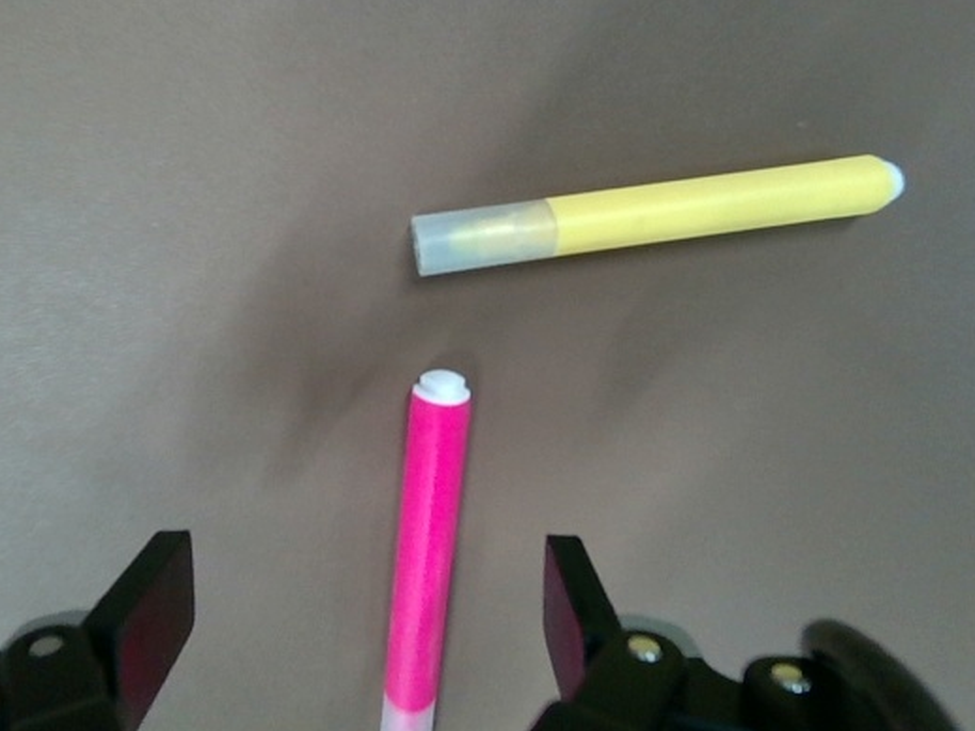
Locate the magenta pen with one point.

[430, 566]

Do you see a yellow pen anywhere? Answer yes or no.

Yes.

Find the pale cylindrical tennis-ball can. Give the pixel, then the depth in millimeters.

I can't find the pale cylindrical tennis-ball can in this picture.

